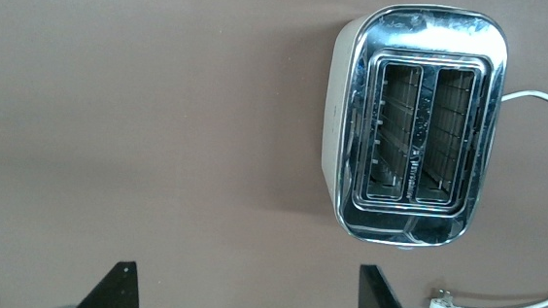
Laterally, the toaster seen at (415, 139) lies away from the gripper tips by 15.2 cm to the right.
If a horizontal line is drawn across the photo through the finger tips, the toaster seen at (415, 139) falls above it.
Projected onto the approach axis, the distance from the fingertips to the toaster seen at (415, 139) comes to 21.6 cm.
